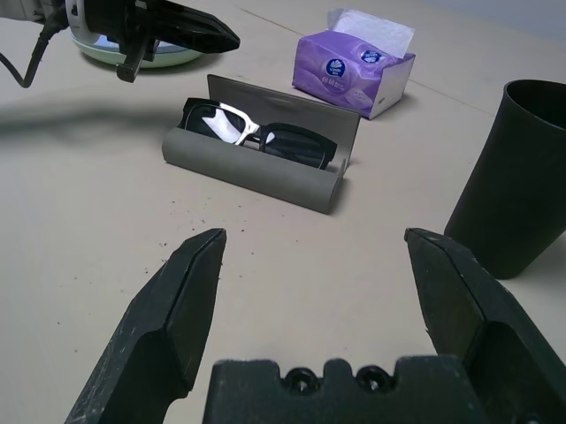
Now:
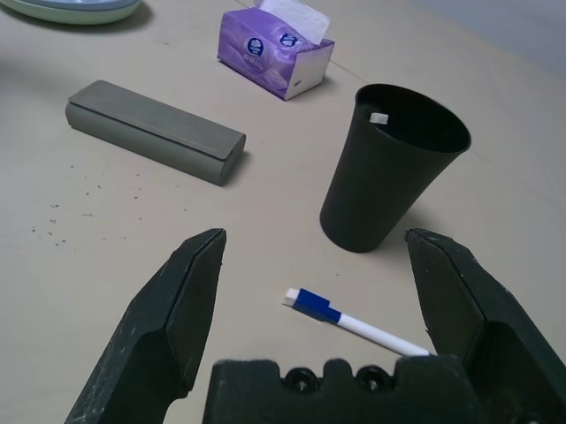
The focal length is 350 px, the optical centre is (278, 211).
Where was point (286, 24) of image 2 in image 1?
[365, 42]
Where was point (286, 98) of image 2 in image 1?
[370, 117]
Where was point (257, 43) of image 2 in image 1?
[338, 64]
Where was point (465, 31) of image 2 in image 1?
[532, 35]
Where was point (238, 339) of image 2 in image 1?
hidden
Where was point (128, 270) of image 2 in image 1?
[252, 314]
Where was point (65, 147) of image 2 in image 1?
[163, 183]
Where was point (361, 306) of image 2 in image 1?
hidden
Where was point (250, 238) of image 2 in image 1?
[375, 271]
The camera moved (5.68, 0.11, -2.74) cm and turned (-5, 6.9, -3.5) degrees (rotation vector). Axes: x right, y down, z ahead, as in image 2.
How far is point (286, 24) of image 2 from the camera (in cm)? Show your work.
Match in image 1: (365, 42)
Lens distortion: small
Without the rotation = (365, 42) rotated by (5, -6.9, 3.5) degrees = (336, 12)
Disparity in x = 336 − 286 = 50 px
Pixels from centre = 336 − 278 = 58 px
Depth = (focal length × move right − pixels from centre × move ahead) ÷ disparity = (350 × 5.68 − 58 × (-2.74)) ÷ 50 = (1988 − (-158.92)) ÷ 50 = 2146.92 ÷ 50 = 42.9 cm
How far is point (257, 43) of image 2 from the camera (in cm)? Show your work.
Match in image 1: (338, 64)
Lens distortion: small
Without the rotation = (338, 64) rotated by (5, -6.9, 3.5) degrees = (307, 32)
Disparity in x = 307 − 257 = 50 px
Pixels from centre = 307 − 278 = 29 px
Depth = (focal length × move right − pixels from centre × move ahead) ÷ disparity = (350 × 5.68 − 29 × (-2.74)) ÷ 50 = (1988 − (-79.46)) ÷ 50 = 2067.46 ÷ 50 = 41.3 cm
